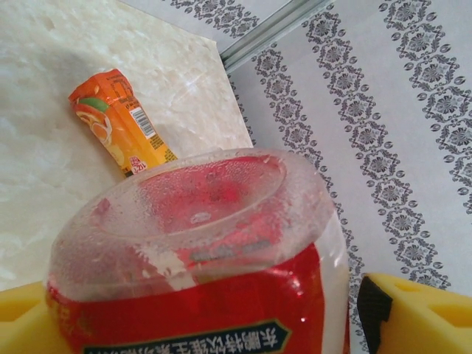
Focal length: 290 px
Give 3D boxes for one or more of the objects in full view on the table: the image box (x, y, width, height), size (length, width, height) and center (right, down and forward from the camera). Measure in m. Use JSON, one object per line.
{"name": "orange snack packet", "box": [69, 69, 108, 108], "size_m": [0.109, 0.041, 0.063], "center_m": [-0.129, -0.048, 0.313]}

